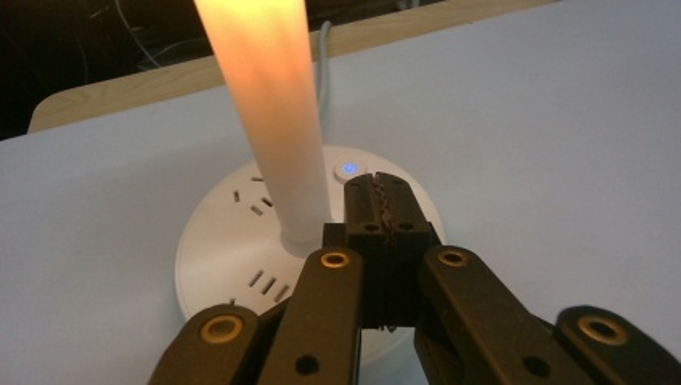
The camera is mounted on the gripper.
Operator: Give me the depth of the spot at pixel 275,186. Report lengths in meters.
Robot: 0.118 m
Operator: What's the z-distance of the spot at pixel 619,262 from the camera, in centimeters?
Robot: 16.5 cm
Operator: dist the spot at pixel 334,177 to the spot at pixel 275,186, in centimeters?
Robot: 5.5 cm
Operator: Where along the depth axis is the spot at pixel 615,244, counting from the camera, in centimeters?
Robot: 17.1 cm
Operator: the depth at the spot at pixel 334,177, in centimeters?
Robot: 16.9 cm
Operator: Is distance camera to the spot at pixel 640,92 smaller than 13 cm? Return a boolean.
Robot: False
